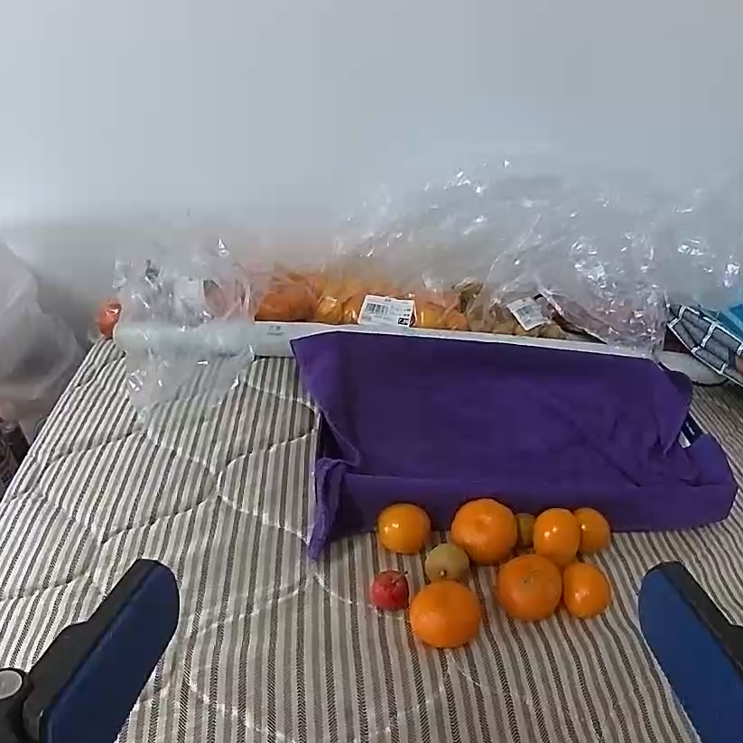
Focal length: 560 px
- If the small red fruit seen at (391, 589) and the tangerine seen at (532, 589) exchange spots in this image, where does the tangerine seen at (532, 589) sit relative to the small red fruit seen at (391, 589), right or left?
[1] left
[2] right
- [1] left
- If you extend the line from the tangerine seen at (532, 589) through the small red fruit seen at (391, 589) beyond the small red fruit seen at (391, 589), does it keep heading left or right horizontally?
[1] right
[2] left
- [2] left
